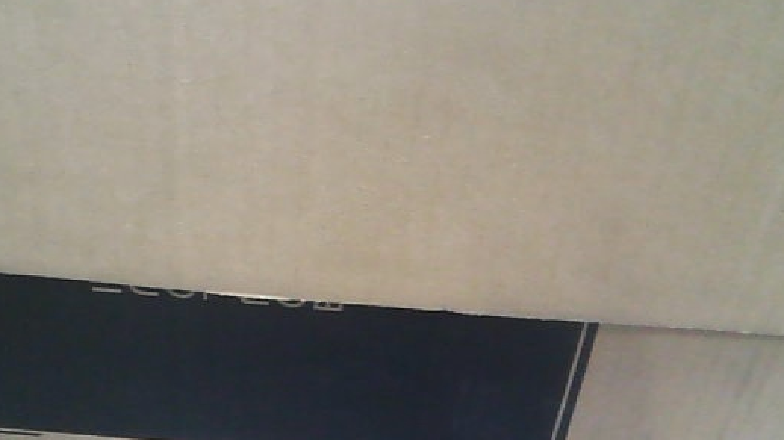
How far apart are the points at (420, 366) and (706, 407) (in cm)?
10.1
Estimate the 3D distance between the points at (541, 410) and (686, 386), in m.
0.050
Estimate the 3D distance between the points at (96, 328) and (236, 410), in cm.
5.7
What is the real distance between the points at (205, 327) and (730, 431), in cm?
18.9
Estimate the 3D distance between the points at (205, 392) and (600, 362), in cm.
13.9
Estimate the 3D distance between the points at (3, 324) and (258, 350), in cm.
8.9
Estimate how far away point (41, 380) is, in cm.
26.9
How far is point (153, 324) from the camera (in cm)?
25.4
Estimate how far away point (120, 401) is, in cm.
27.3
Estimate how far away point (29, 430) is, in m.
0.283
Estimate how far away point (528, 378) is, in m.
0.258
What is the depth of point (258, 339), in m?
0.257
